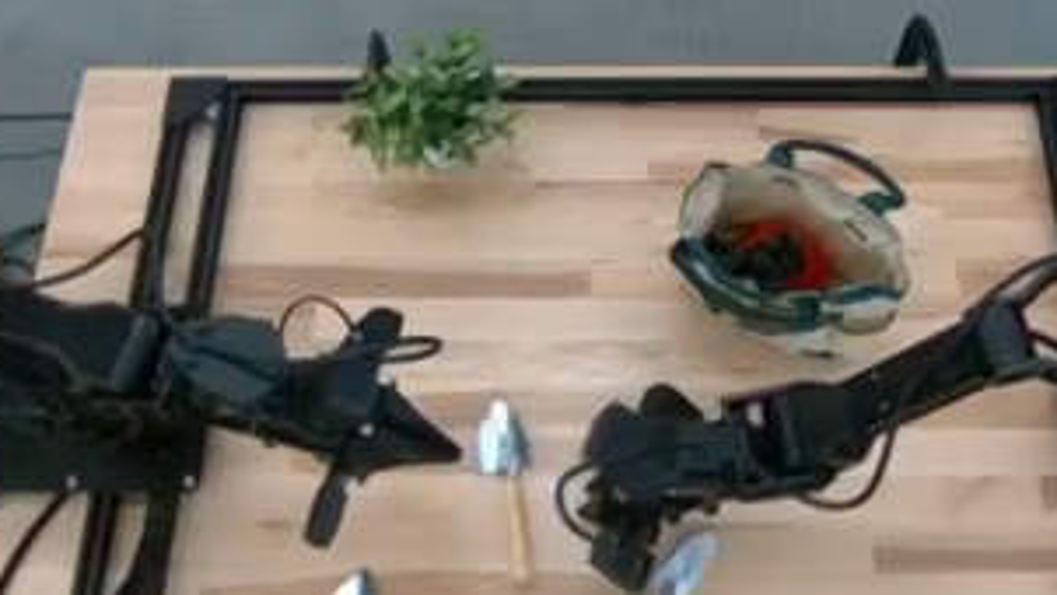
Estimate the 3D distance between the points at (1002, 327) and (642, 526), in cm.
35.6
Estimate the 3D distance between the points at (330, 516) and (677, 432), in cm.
25.3
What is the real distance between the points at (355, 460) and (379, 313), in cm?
12.0
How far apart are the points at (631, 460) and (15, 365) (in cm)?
48.3
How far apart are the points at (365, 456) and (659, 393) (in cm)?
27.5
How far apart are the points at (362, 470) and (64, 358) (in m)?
0.223
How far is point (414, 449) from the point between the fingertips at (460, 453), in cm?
4.1
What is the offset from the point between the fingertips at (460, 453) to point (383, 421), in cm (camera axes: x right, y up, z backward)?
-5.8, 2.7, 1.1
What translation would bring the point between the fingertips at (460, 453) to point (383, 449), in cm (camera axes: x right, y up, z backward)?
-5.1, 1.2, 4.7
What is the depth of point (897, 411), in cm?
76.0
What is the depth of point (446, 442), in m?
0.870
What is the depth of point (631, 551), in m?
0.888
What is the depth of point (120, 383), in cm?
79.0
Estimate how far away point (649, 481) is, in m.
0.814
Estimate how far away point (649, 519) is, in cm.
92.2
